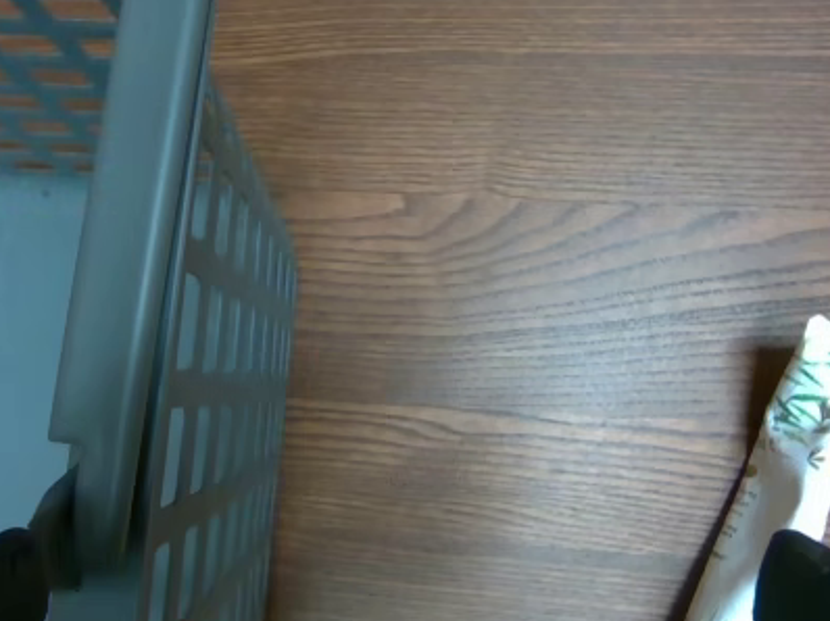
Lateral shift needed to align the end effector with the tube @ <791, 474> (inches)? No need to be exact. right by 8 in
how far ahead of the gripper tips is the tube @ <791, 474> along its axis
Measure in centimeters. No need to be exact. 19 cm
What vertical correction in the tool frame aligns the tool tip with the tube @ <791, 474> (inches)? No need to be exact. down by 5 in
